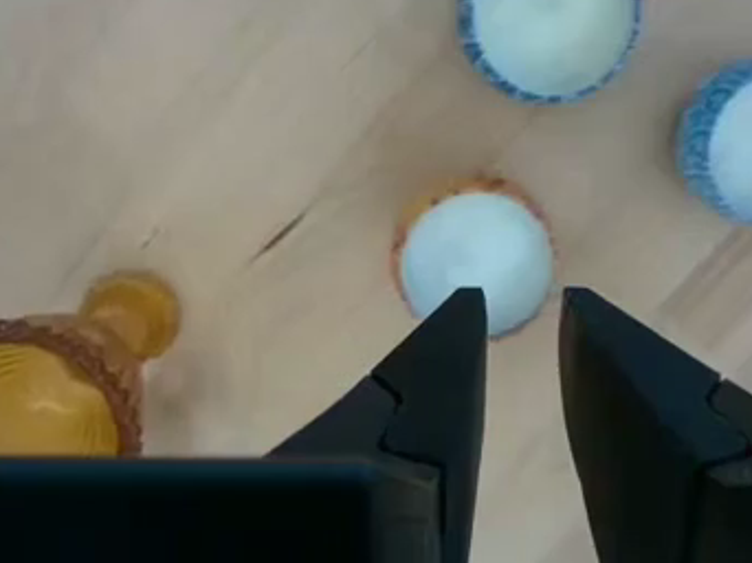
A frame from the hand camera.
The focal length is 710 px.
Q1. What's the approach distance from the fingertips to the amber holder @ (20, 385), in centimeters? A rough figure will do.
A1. 7 cm

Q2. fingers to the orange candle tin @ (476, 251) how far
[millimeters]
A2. 141 mm

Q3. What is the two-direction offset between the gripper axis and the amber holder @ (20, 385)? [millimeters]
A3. left: 130 mm / down: 61 mm

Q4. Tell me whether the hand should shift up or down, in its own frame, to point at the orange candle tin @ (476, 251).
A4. down

